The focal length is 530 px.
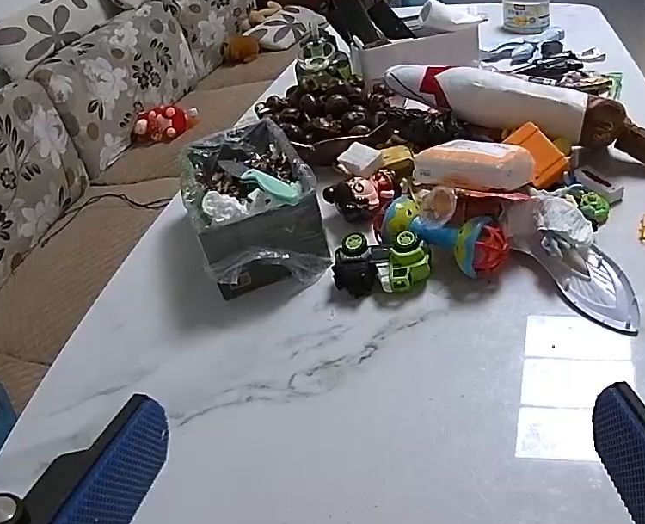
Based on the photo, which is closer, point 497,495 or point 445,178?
point 497,495

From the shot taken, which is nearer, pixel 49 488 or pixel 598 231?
pixel 49 488

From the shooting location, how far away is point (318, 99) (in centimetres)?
76.6

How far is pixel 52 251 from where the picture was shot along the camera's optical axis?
1.46 metres

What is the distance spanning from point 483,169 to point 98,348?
475mm

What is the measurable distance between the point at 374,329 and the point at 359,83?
461 mm

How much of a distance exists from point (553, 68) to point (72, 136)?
1515 mm

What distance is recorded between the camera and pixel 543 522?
1.069 feet

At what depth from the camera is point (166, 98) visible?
2099 millimetres

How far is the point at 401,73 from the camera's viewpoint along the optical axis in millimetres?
677

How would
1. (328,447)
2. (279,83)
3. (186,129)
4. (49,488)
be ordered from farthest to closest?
(186,129)
(279,83)
(328,447)
(49,488)

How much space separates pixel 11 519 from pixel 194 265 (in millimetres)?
590

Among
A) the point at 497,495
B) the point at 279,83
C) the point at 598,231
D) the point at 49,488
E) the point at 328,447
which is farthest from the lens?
the point at 279,83

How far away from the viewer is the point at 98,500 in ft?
0.30

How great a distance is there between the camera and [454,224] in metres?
0.53

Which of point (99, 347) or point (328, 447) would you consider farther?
point (99, 347)

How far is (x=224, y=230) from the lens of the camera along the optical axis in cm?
53.5

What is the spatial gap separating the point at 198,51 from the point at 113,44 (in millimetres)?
549

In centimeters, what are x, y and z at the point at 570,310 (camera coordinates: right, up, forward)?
(24.0, -4.8, 47.2)

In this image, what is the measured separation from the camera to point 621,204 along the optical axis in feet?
1.88

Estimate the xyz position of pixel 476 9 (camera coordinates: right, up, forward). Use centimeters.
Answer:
(42.1, 71.1, 131.9)

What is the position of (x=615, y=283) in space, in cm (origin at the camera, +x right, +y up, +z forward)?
(29.8, -2.4, 48.1)

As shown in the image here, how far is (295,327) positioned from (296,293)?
0.05 m
